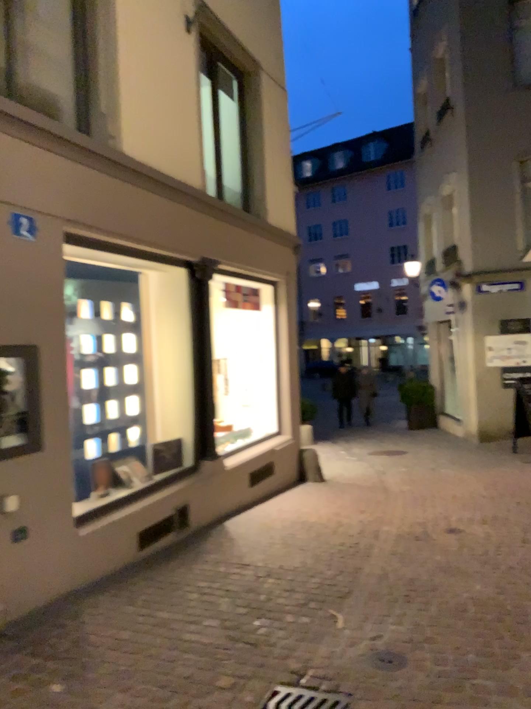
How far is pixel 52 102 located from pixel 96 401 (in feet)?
7.51

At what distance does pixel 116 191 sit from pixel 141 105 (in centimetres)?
85

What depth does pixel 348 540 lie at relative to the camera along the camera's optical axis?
500 cm

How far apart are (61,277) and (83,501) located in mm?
1848

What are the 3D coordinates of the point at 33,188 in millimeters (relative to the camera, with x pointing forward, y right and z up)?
(3594, -1407, 963)

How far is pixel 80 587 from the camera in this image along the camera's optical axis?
12.8ft

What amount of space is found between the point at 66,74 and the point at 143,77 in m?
0.67

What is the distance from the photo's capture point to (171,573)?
420cm

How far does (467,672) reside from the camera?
276 cm

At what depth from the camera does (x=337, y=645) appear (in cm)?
308

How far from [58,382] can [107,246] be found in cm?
117

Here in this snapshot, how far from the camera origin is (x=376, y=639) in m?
3.13

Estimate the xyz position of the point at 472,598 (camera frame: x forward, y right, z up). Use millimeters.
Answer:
(3629, 1282, -1543)

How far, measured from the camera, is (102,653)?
9.91 ft

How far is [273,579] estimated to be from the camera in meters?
4.07

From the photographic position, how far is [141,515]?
4633 millimetres

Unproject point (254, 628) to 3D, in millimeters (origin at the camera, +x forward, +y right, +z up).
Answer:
(3289, -55, -1568)
